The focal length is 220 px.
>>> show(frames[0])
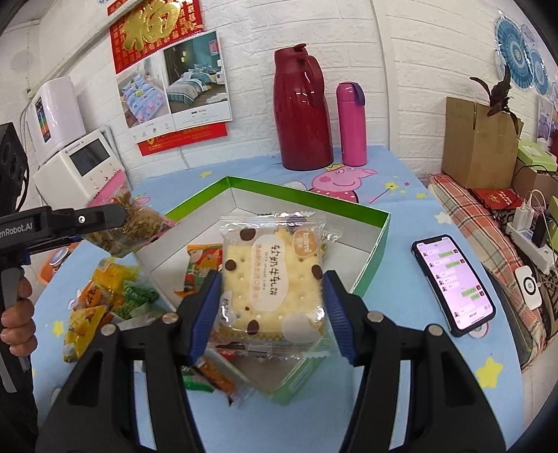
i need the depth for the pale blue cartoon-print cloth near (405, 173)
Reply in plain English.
Approximately 41.0 centimeters.
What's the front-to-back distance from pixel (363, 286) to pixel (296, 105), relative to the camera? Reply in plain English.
by 23.9 centimeters
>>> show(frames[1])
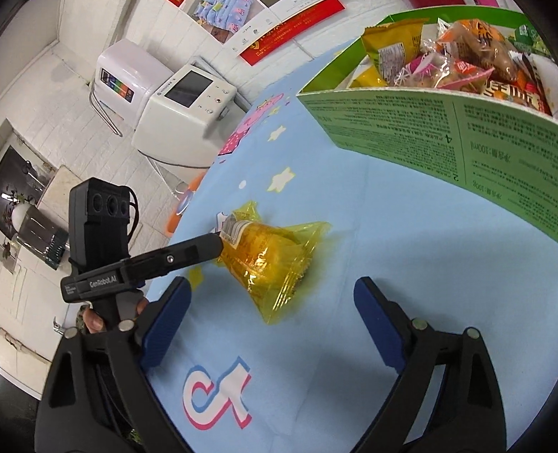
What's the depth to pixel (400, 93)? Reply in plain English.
I'd estimate 8.0 centimeters.
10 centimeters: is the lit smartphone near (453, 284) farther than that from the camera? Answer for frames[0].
Yes.
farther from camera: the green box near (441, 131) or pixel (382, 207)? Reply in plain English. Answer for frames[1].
Pixel (382, 207) is the farther one.
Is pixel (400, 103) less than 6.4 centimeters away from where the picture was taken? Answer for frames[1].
No.
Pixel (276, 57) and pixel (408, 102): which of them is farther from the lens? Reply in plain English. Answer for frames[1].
pixel (276, 57)
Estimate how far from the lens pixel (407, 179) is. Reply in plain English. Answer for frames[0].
The depth is 39.0 centimeters.
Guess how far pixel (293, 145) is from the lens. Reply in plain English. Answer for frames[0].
About 48.5 centimeters from the camera.
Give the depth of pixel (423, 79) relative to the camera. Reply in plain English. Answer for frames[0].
Somewhere near 41.6 centimeters.
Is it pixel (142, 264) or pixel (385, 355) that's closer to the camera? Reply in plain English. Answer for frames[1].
Should be pixel (385, 355).
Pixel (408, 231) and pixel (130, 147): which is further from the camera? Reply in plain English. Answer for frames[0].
Looks like pixel (130, 147).
